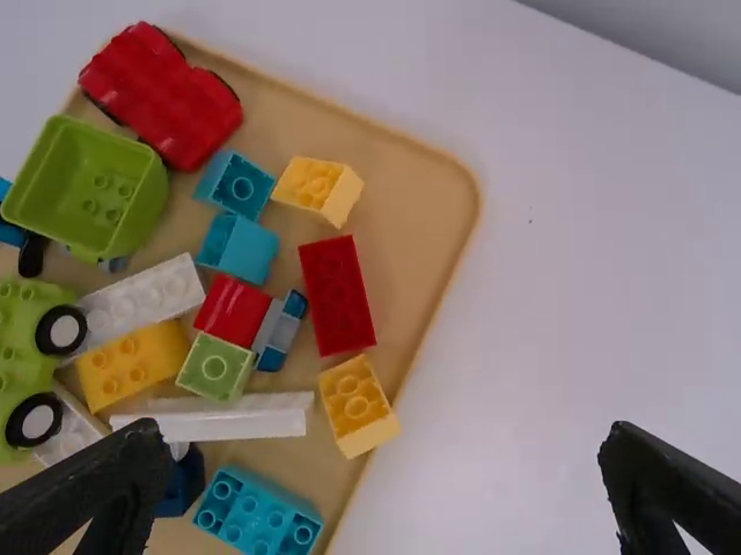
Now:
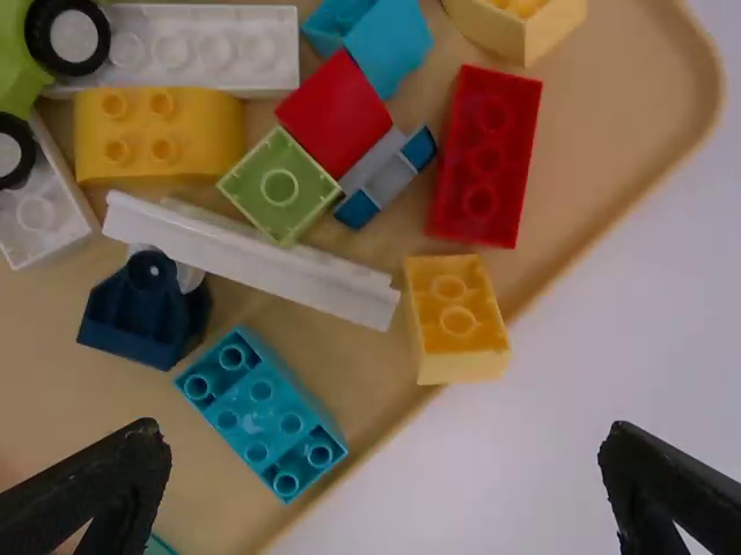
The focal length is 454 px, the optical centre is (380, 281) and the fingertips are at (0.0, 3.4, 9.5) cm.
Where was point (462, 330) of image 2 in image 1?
[360, 412]
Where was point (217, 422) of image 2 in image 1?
[227, 538]
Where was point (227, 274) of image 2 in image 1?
[197, 440]
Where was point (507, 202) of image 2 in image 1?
[361, 315]
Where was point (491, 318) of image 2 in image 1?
[378, 396]
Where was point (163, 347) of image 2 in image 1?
[174, 500]
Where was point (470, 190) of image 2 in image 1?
[336, 317]
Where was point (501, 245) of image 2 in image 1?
[368, 344]
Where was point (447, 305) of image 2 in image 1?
[348, 398]
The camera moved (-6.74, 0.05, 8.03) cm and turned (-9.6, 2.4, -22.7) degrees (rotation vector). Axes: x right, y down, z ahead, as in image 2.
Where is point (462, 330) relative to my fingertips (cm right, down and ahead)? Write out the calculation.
Same point in image 1: (360, 412)
Lens distortion: small
With the camera's turn undone = (360, 412) rotated by (9.6, -2.4, 22.7) degrees = (309, 314)
Shift in x = 309 - 462 = -153 px
Pixels from centre = 309 - 380 = -71 px
Depth = (focal length * move right - pixels from centre * move ahead) / shift = (454 * (-6.74) - (-71) * 8.03) / (-153) = (-3059.96 - (-570.13)) / (-153) = -2489.83 / (-153) = 16.3 cm
Right of the camera = (x - centre x) * depth / focal length = (462 - 380) * 16.3 / 454 = 2.9 cm
Down from the camera = (y - centre y) * depth / focal length = (330 - 281) * 16.3 / 454 = 1.8 cm
Offset = (right, down, depth) - fingertips = (2.9, 1.8, 16.3) - (0.0, 3.4, 9.5) = (2.9, -1.6, 6.8) cm
Between the fingers? no
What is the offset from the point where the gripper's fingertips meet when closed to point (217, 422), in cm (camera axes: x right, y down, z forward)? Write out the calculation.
Same point in image 1: (227, 538)
Lens distortion: small
With the camera's turn undone = (227, 538) rotated by (9.6, -2.4, 22.7) degrees = (147, 374)
Shift in x = 147 - 217 = -70 px
Pixels from centre = 147 - 380 = -233 px
Depth = (focal length * move right - pixels from centre * move ahead) / shift = (454 * (-6.74) - (-233) * 8.03) / (-70) = (-3059.96 - (-1870.99)) / (-70) = -1188.97 / (-70) = 17.0 cm
Right of the camera = (x - centre x) * depth / focal length = (217 - 380) * 17.0 / 454 = -6.1 cm
Down from the camera = (y - centre y) * depth / focal length = (422 - 281) * 17.0 / 454 = 5.3 cm
Offset = (right, down, depth) - fingertips = (-6.1, 5.3, 17.0) - (0.0, 3.4, 9.5) = (-6.1, 1.9, 7.5) cm
Between the fingers? no
